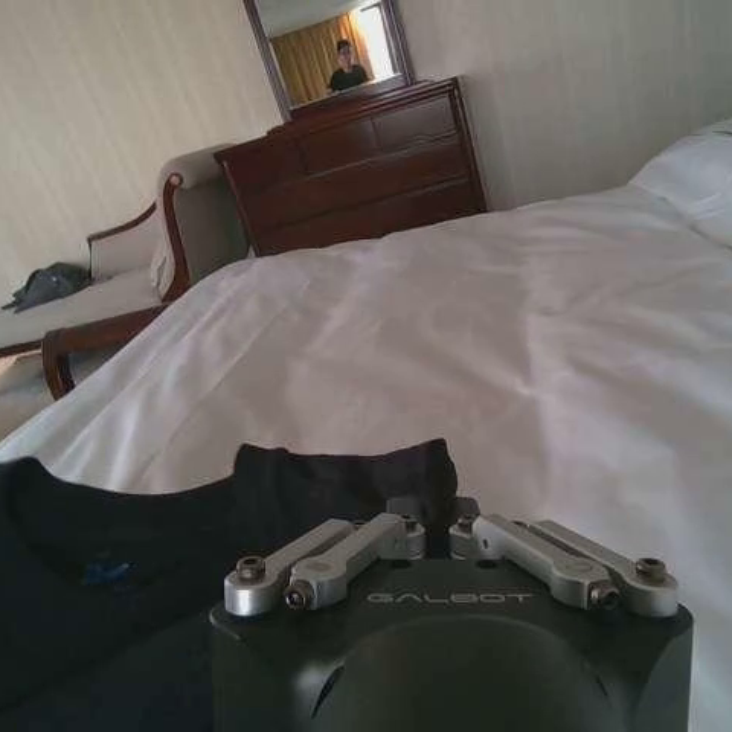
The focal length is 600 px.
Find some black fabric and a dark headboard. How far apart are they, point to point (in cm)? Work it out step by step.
Black fabric: at (60, 281), depth ≈ 334.5 cm
Dark headboard: at (374, 166), depth ≈ 266.8 cm
Gap across the image ≈ 185.0 cm
Depth gap = 334.5 - 266.8 = 67.7 cm
Distance = √(gap across the image² + depth gap²) = √(185.0² + 67.7²) = 197.0 cm
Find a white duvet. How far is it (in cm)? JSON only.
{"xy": [629, 377], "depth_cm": 49.7}
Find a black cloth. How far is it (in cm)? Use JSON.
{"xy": [343, 80], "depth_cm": 294.0}
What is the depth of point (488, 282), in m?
0.82
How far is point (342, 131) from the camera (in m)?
2.63
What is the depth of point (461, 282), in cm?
84.9
